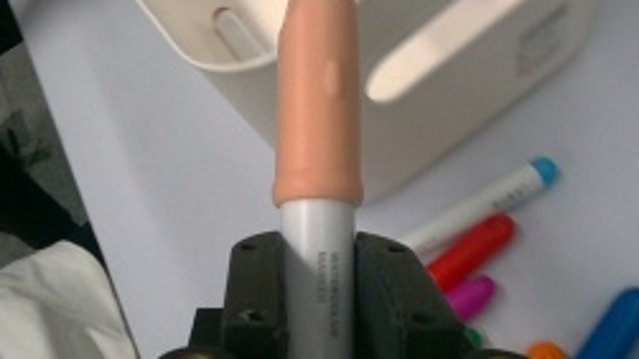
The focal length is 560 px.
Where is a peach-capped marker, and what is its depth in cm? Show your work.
Position in the image: (314, 98)
Edge pixels: (283, 257), (352, 257)
Size in the image = 352 - 283 = 69 px
Actual size ≈ 1.3 cm
Distance = focal length × actual size / size in the image = 560 × 1.3 / 69 = 10.6 cm
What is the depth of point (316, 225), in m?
0.10
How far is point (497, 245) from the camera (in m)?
0.26
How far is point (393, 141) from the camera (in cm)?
25.0
